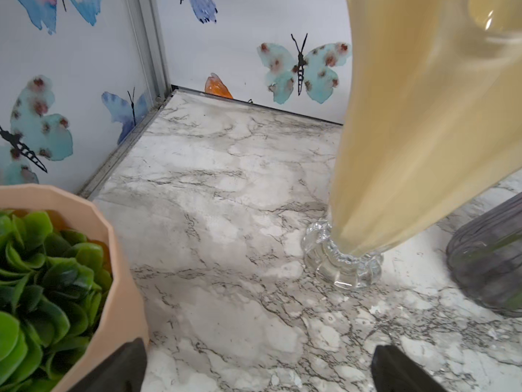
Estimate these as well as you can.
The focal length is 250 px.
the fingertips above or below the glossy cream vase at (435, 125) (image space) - Below
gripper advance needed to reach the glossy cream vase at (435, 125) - 0.048 metres
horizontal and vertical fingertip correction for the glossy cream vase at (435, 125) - Right 0.076 metres and up 0.073 metres
